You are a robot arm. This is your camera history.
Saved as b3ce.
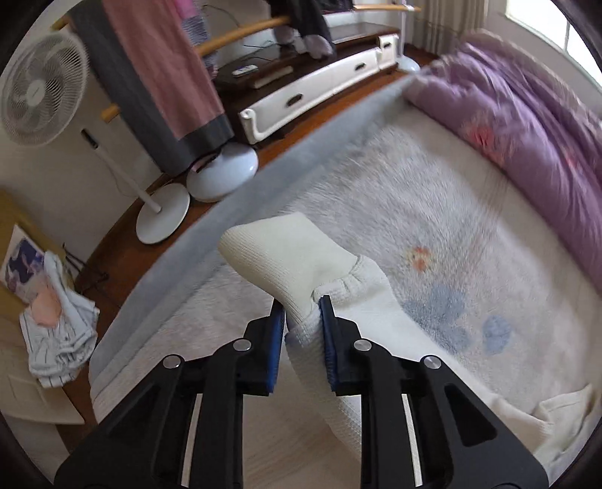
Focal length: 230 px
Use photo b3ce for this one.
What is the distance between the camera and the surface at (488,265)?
0.252 m

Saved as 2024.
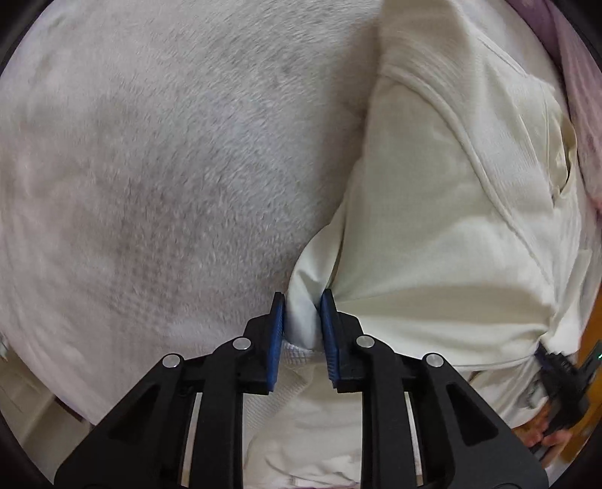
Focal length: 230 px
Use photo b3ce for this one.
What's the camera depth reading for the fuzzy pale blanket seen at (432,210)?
0.300 m

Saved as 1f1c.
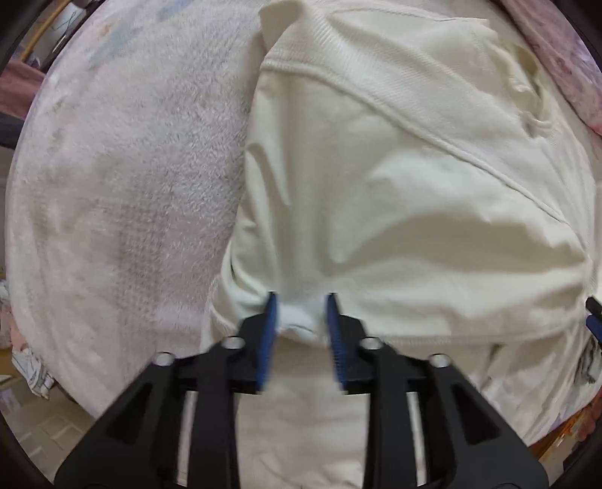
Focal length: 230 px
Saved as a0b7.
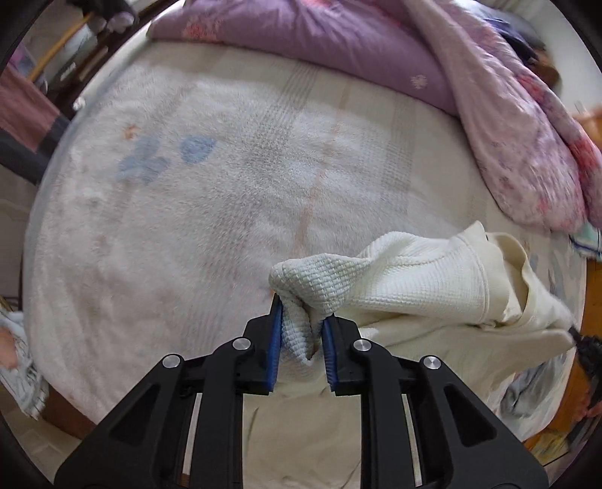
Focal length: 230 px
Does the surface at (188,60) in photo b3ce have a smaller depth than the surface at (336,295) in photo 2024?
no

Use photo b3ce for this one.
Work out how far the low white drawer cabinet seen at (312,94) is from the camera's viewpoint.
1.060 m

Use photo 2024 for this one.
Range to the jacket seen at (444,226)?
0.114 m

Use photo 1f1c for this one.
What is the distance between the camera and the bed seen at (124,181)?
0.140 m

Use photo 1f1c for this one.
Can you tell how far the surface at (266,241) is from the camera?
0.119 m

